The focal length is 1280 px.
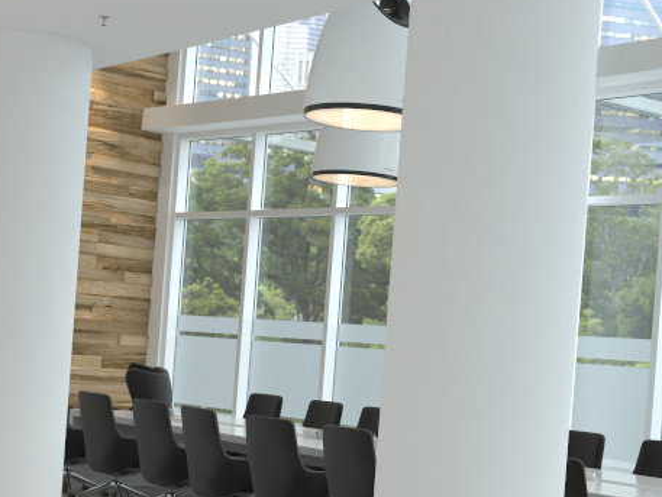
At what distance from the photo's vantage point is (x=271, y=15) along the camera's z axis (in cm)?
654

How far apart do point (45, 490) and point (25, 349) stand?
0.81 meters

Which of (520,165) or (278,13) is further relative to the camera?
(278,13)

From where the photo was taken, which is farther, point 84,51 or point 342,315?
point 342,315

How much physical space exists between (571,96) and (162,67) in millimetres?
14473

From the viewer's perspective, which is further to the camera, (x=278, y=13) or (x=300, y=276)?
(x=300, y=276)

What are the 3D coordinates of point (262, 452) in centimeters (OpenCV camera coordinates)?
(-47, 142, 885)

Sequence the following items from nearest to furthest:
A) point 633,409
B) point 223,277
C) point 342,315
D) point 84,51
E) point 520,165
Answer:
point 520,165 → point 84,51 → point 633,409 → point 342,315 → point 223,277

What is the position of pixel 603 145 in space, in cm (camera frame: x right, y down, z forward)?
(277, -104, 1307)

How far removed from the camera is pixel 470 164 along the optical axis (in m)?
4.17

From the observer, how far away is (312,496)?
28.7ft

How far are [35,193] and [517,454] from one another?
3.98 m

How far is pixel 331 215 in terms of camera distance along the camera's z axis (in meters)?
15.9

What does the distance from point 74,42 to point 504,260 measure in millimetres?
4032

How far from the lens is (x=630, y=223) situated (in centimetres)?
1268

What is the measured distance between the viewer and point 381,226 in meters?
15.4

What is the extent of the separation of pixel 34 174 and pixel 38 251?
423 millimetres

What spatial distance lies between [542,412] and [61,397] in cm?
393

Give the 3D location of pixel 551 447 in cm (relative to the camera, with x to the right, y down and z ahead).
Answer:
(73, 66, 418)

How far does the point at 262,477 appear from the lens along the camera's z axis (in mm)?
8884

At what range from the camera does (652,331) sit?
12131mm

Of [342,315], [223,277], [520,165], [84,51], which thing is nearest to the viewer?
[520,165]

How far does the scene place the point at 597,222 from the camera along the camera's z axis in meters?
13.0
